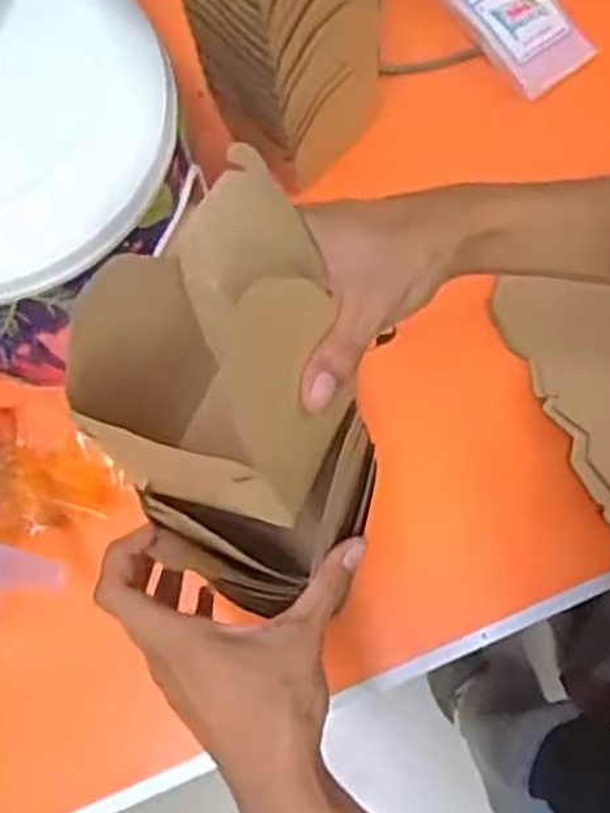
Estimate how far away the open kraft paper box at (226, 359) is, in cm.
42.4
